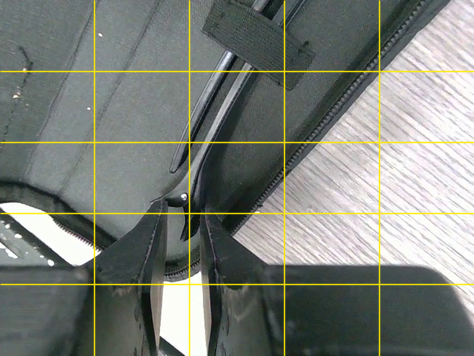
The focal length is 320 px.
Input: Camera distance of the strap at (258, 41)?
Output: 122 mm
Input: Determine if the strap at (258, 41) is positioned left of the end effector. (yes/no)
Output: no
